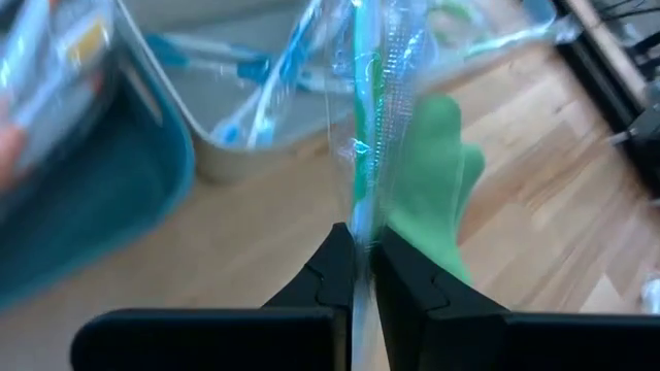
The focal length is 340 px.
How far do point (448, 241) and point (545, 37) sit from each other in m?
0.23

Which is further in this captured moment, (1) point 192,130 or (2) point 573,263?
(2) point 573,263

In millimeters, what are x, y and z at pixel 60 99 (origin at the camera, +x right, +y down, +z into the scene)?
(-128, -42, 156)

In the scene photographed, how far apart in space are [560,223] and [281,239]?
32.0 centimetres

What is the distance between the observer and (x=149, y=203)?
21.5cm

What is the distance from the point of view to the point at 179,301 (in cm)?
20.9

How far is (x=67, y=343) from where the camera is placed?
181 millimetres

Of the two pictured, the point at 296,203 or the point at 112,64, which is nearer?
the point at 112,64

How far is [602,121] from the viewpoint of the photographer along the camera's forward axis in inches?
18.70

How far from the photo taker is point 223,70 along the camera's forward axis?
25.4cm

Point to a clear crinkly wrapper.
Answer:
[363, 123]

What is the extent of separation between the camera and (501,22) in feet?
1.43

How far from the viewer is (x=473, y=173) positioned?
30.6 centimetres

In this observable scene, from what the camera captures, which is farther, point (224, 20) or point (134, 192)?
point (224, 20)

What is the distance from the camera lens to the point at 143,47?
16.4cm

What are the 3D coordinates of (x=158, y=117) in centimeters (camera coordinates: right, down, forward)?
(-9.2, -3.7, 17.6)

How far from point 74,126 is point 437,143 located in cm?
26.0

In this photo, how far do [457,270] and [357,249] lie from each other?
0.22 meters
